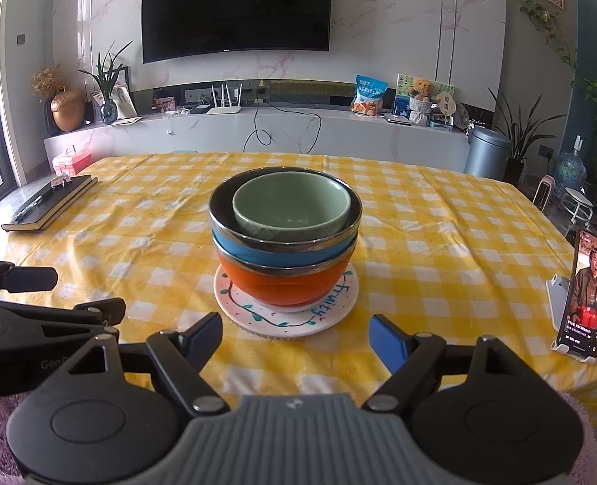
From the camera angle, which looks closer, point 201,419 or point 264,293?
point 201,419

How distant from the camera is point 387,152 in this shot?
5.259ft

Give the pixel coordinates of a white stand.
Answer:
(558, 297)

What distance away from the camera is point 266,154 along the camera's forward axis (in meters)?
0.663

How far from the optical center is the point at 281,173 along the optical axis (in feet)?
0.910

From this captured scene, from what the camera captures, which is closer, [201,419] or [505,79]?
[201,419]

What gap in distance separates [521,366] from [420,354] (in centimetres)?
3.3

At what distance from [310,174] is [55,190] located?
0.572 meters

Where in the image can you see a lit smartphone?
(588, 293)

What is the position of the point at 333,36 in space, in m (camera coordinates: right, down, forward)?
(0.208, -1.224, 1.450)

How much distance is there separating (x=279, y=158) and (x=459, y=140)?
4.554 feet

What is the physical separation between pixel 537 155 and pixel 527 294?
219.5cm

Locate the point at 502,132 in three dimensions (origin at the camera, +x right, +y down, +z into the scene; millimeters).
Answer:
(1327, -725, 1500)

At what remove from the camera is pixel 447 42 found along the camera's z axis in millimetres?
1366

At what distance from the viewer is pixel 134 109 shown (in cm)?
168.7

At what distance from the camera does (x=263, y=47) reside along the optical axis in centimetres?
144.8

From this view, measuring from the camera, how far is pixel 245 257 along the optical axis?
0.212 metres

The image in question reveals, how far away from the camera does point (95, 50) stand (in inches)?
57.13

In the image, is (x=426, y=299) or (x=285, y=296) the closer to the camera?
(x=285, y=296)
